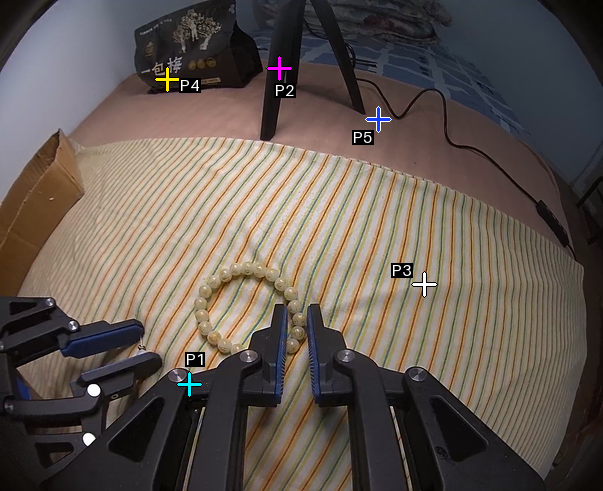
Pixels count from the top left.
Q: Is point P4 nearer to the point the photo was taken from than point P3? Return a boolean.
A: False
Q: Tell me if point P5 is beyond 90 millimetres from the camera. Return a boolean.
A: True
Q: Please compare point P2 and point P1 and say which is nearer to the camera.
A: Point P1
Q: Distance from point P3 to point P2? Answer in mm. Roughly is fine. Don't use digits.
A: Two hundred five millimetres
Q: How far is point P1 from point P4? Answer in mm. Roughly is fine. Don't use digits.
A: Four hundred twenty-six millimetres
